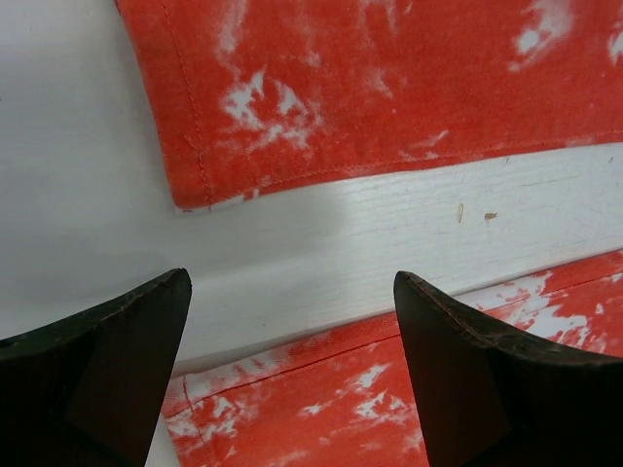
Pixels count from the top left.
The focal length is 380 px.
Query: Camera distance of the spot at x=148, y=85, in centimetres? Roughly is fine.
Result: I'd say 13 centimetres.
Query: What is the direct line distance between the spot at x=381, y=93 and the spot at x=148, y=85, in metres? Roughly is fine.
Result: 0.09 metres
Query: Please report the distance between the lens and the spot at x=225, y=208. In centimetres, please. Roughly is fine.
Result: Around 16 centimetres.
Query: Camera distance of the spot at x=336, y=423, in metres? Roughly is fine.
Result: 0.22 metres from the camera.
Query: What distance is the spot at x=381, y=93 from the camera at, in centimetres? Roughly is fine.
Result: 15 centimetres or so.
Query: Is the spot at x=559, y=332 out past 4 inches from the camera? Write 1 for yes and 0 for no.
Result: 1
